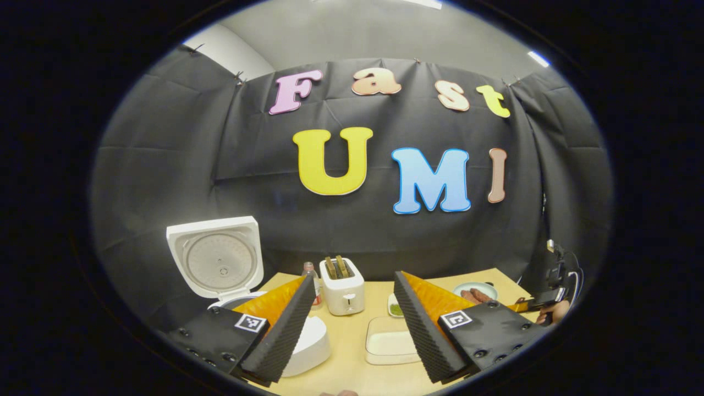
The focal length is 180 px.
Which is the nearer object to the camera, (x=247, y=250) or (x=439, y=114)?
(x=247, y=250)

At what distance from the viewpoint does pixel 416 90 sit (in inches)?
26.58

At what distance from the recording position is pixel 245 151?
78.4cm

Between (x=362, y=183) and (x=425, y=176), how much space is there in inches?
11.18

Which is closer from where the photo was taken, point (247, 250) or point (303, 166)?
point (247, 250)

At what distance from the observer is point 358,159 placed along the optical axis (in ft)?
2.430

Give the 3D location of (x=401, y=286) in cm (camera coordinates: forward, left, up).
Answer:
(11.8, -4.0, -7.5)

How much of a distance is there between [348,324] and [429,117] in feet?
3.447

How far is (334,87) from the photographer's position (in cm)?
72.5

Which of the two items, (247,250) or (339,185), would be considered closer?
(247,250)

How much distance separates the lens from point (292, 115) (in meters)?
0.755

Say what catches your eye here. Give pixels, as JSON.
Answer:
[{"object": "rice box", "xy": [389, 345]}]

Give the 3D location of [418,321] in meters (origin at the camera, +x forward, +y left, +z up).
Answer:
(0.073, -0.039, -0.079)

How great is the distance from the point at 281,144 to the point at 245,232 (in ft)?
1.822

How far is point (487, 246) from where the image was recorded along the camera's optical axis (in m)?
0.702

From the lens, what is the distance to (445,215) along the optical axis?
0.723 meters

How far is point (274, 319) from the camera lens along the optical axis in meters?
0.072

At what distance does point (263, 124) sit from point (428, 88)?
898mm
